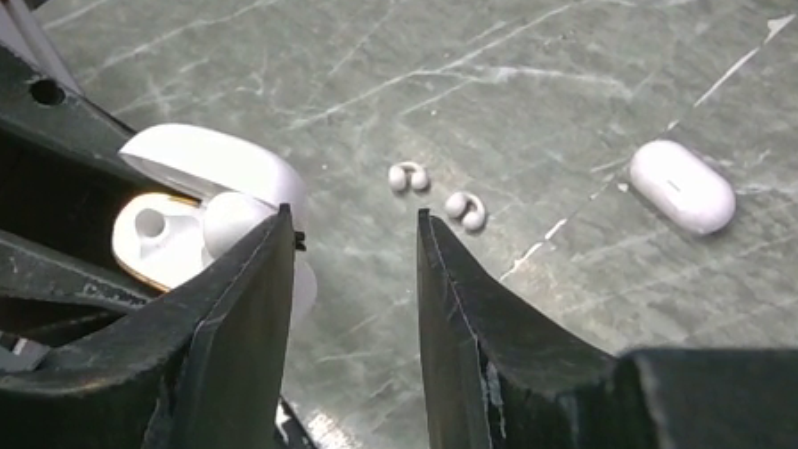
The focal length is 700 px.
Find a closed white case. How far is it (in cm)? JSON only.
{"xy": [683, 186], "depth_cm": 42.0}
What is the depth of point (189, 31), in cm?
61.9
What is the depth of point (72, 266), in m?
0.18
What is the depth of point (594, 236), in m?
0.45
